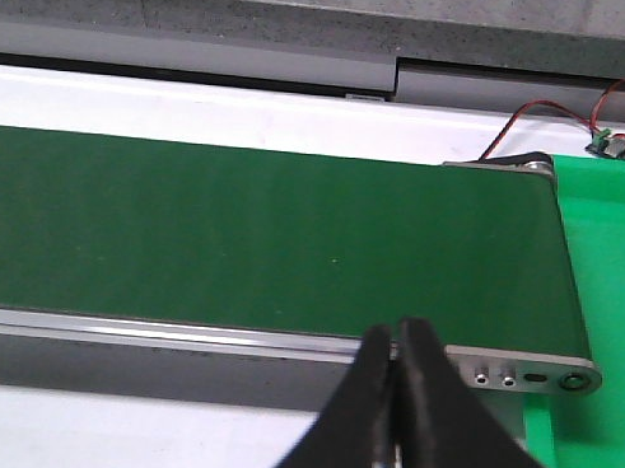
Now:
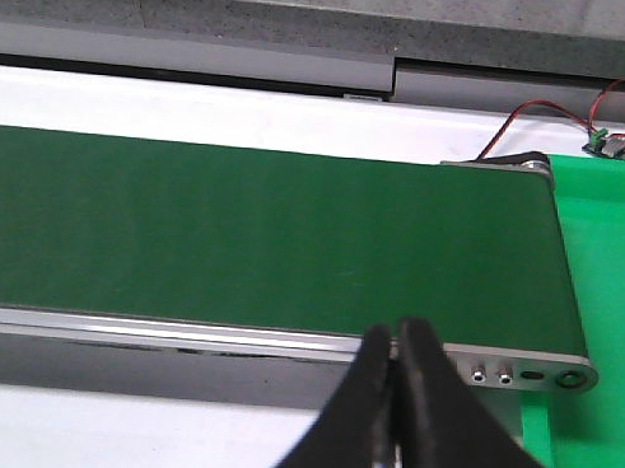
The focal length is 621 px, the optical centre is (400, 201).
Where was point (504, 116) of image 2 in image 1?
[507, 116]
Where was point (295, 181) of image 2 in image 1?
[297, 181]
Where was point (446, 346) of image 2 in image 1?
[448, 348]
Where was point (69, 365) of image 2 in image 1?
[70, 366]
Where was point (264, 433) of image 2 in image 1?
[265, 434]
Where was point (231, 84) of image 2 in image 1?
[232, 84]
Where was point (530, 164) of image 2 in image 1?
[533, 165]
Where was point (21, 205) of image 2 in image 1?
[21, 205]
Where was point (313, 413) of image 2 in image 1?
[313, 414]
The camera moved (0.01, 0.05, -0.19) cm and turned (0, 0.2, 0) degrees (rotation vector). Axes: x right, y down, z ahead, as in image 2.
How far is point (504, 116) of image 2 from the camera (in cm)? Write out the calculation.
Match in image 1: (507, 116)
Lens distortion: small
Without the rotation = (507, 116) rotated by (0, -0.2, 0) degrees = (505, 116)
Disparity in x = 505 − 504 = 1 px, too small to triangulate
Depth ≈ 58.8 cm
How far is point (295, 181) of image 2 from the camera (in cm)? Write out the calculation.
Match in image 1: (297, 181)
Lens distortion: small
Without the rotation = (297, 181) rotated by (0, -0.2, 0) degrees = (295, 181)
Disparity in x = 295 − 295 = 0 px, too small to triangulate
Depth ≈ 40.0 cm
